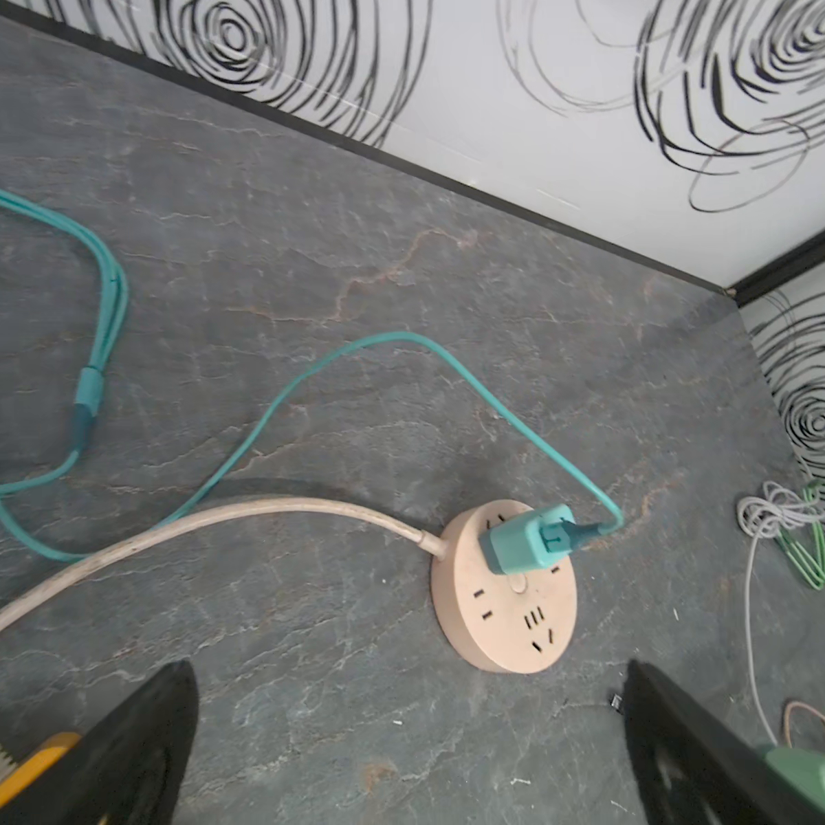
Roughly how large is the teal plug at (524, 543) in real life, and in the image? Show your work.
Real span ~ 6.1 cm
Edge pixels: (484, 557), (581, 525)
Span in the image = sqrt((581 - 484)**2 + (557 - 525)**2) = 102 px
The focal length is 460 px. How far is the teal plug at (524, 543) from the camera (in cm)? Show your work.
Depth = focal length * real span / span in the image = 460 * 6.1 / 102 = 27.5 cm
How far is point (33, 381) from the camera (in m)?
0.235
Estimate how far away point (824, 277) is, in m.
0.655
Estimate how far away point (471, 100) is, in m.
0.432
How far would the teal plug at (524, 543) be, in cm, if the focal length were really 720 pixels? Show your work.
Depth = focal length * real span / span in the image = 720 * 6.1 / 102 = 43.1 cm
